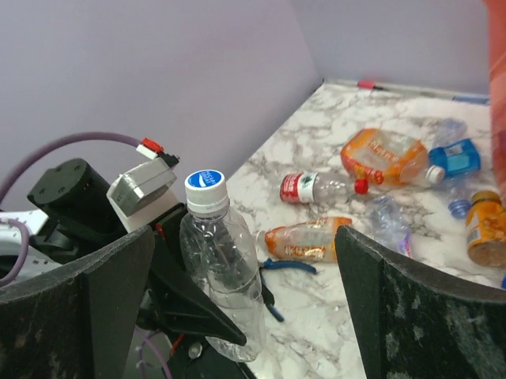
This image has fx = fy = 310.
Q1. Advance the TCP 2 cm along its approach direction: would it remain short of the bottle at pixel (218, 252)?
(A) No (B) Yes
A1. B

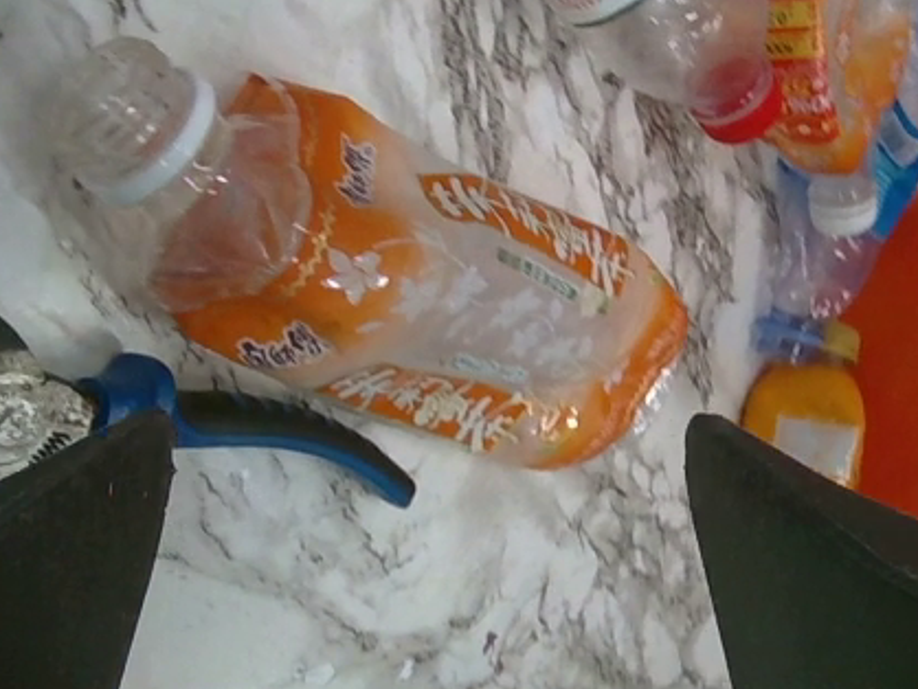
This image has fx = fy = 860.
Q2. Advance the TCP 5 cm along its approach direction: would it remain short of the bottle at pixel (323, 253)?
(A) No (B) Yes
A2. A

